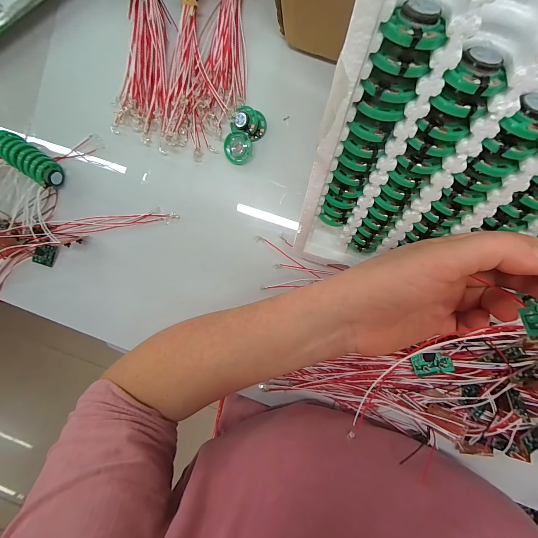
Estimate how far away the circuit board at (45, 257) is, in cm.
29.2
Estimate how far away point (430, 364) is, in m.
0.217
